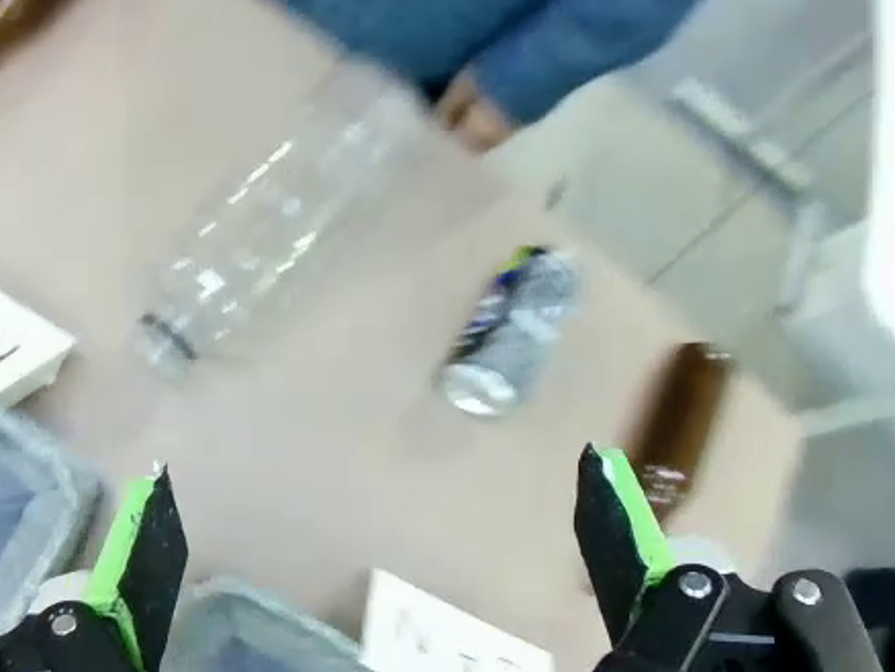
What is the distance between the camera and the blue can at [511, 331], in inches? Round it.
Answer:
18 in from the camera.
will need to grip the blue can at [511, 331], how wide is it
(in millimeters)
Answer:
Around 52 mm across.
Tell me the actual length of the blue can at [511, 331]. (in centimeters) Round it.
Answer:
12 cm.
